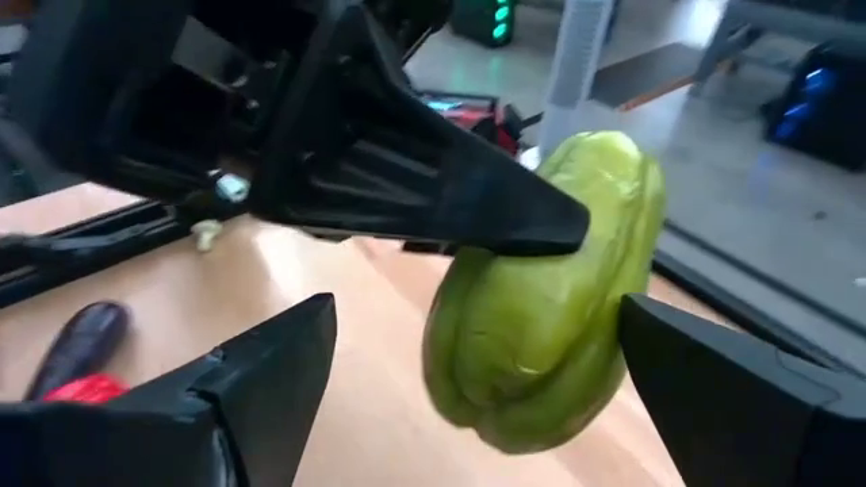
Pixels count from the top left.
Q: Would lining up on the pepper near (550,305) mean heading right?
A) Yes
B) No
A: A
